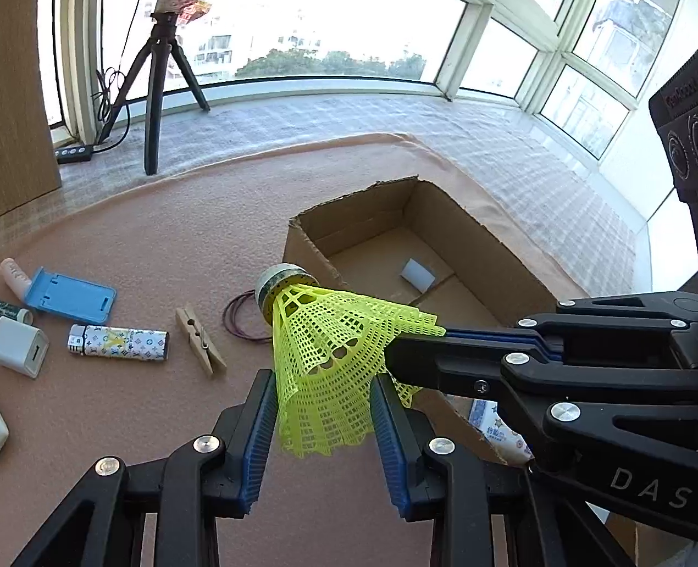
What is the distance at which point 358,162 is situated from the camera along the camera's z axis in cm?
43.9

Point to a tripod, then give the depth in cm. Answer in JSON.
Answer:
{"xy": [157, 81], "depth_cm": 28.5}

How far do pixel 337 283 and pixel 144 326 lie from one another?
14.8 cm

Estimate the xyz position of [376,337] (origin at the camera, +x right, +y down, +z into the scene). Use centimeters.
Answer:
(0.9, 1.8, 11.2)

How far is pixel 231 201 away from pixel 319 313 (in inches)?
9.94

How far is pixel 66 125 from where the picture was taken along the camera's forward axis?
314mm

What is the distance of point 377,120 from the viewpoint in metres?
0.575

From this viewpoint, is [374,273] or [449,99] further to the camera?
[449,99]

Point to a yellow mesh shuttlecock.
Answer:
(328, 356)

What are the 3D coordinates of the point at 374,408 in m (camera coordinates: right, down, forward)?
(0.009, 0.040, 0.105)

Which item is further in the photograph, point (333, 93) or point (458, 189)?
point (333, 93)

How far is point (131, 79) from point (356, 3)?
481 millimetres

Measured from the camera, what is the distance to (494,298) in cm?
31.8

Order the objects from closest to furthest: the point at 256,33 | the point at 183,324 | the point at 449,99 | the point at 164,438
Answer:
the point at 164,438 → the point at 183,324 → the point at 256,33 → the point at 449,99

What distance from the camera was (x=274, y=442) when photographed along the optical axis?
19.7 centimetres

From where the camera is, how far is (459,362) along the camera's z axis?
9.8cm

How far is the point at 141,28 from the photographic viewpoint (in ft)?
0.935

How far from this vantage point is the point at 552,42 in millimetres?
957

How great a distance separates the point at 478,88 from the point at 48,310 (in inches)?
52.07
